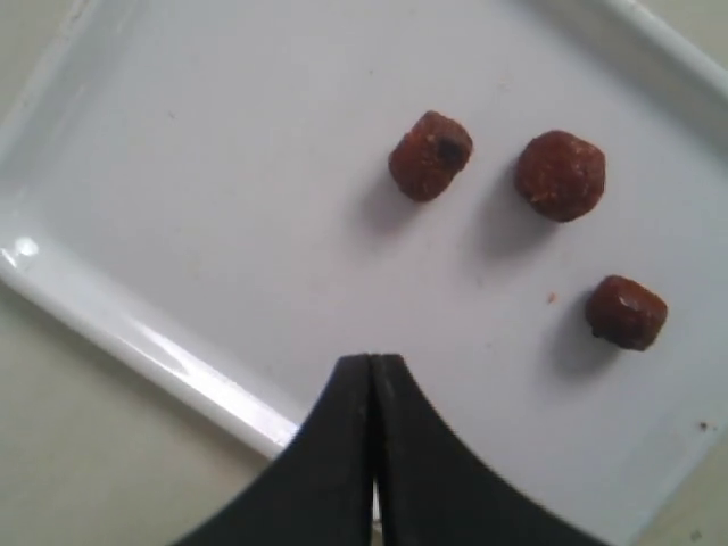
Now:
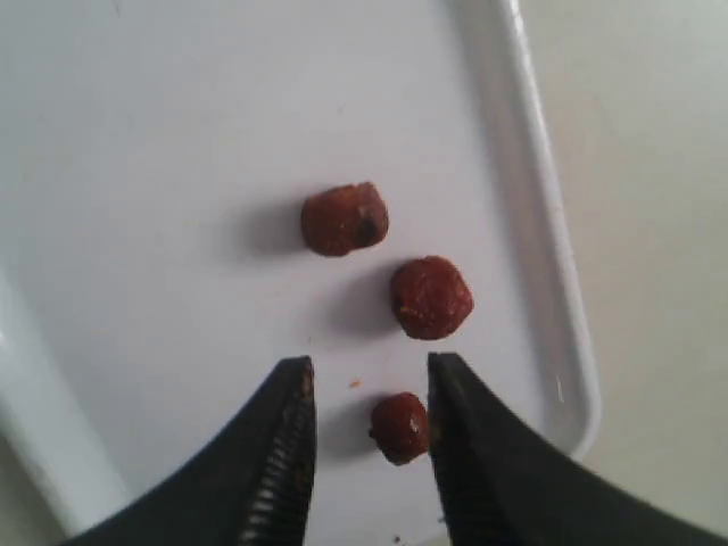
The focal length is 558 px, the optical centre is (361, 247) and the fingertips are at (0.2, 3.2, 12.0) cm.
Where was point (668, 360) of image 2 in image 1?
out of view
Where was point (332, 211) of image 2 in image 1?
[408, 155]
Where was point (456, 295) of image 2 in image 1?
[575, 154]
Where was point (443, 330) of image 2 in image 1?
[585, 195]
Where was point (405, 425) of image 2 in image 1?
[618, 307]
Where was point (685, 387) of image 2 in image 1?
out of view
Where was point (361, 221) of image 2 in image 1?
[437, 147]
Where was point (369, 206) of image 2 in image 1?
[435, 131]
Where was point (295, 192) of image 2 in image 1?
[379, 159]
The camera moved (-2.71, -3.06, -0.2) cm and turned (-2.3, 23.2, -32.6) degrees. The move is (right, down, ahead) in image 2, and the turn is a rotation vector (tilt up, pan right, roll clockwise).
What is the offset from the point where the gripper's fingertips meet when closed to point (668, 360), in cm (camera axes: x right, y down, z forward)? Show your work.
Same point in image 1: out of view, so can't triangulate
Estimated depth ≈ 24.7 cm
Right of the camera ≈ 13.4 cm
Down from the camera ≈ 4.9 cm
From the fingertips = (right, down, depth) − fingertips = (13.4, 4.9, 24.7) − (0.2, 3.2, 12.0) = (13.2, 1.7, 12.7) cm
Between the fingers? no
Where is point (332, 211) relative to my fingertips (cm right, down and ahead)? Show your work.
Same point in image 1: (408, 155)
Lens distortion: small
Without the rotation = (408, 155) rotated by (2.3, -23.2, 32.6) degrees = (240, 106)
Parallax in y = 106 − 211 = -105 px
Pixels from centre = 106 − 247 = -141 px
Depth = (focal length × move down − pixels from centre × move ahead) / parallax = (558 × (-3.06) − (-141) × (-0.2)) / (-105) = (-1707.48 − 28.2) / (-105) = -1735.68 / (-105) = 16.5 cm
Right of the camera = (x − centre x) × depth / focal length = (332 − 361) × 16.5 / 558 = -0.9 cm
Down from the camera = (y − centre y) × depth / focal length = (211 − 247) × 16.5 / 558 = -1.1 cm
From the fingertips = (right, down, depth) − fingertips = (-0.9, -1.1, 16.5) − (0.2, 3.2, 12.0) = (-1.1, -4.3, 4.5) cm
Between the fingers? no
